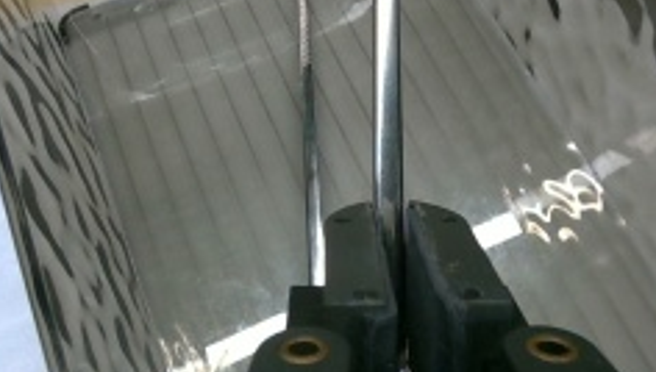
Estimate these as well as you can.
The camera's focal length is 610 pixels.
Input: Depth-wise, which is further back, the surface at column 601, row 79 or the surface at column 51, row 1?
Output: the surface at column 51, row 1
Input: Say the depth of the surface at column 562, row 259. [cm]
Output: approximately 18.6 centimetres
Input: Estimate the camera's range to the surface at column 87, row 162. [cm]
Output: approximately 19.2 centimetres
Input: does the surface at column 343, row 90 sit further than 9 centimetres away from the lens
(Y/N)
Output: Y
Input: What is the distance between the camera and the surface at column 493, row 145, in cm?
Output: approximately 20.3 centimetres
Input: camera to the surface at column 551, row 87 distance pls
[cm]
Output: approximately 20.0 centimetres
